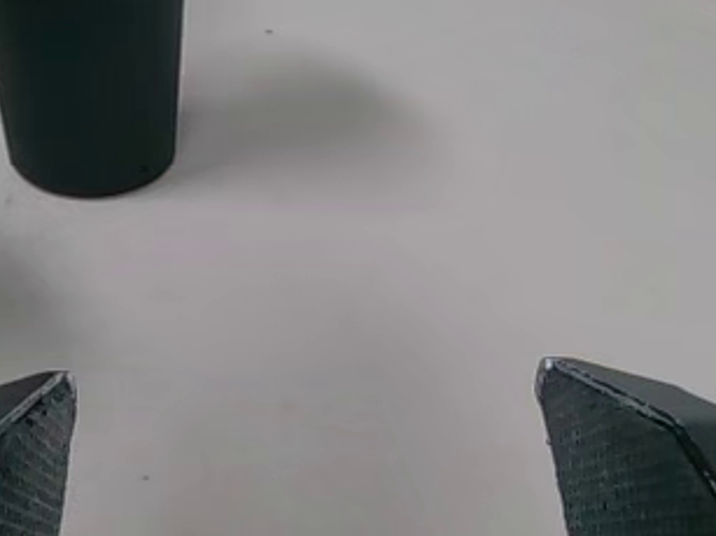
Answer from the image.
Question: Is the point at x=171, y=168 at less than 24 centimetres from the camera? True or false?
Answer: false

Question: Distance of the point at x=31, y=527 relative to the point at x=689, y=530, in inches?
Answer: The distance is about 2.2 inches.

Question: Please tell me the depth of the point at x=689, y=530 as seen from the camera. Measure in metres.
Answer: 0.075 metres or so.

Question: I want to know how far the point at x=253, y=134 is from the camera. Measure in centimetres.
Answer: Looks like 33.9 centimetres.

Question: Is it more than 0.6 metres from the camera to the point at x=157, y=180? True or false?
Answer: false

